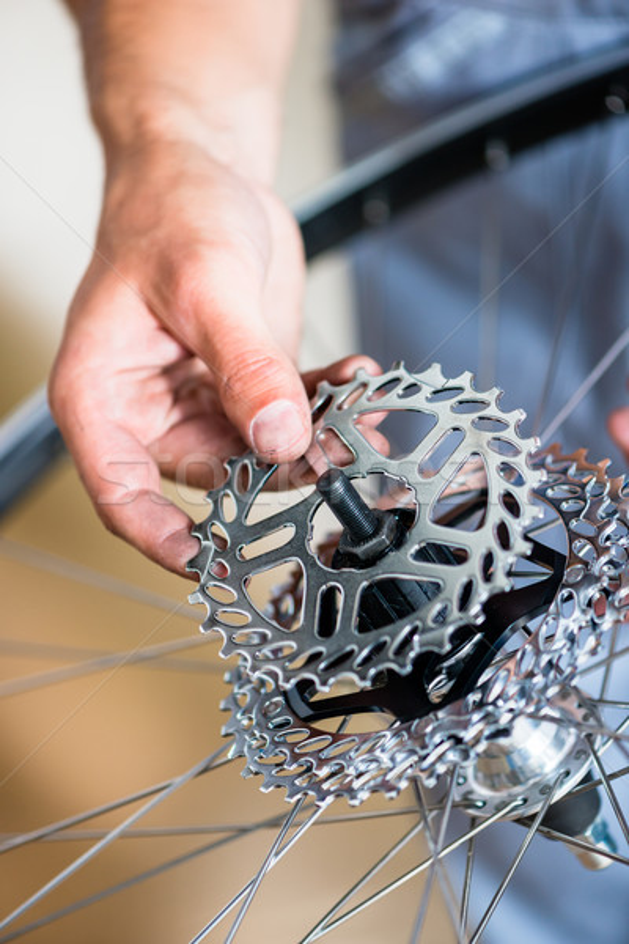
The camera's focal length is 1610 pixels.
In reality, the bolt at <348, 505> is 1 centimetre wide.
In reality, the silver gear at <400, 564> is 11 centimetres wide.
The camera's distance to the silver gear at <400, 564> comes out to 46 centimetres.
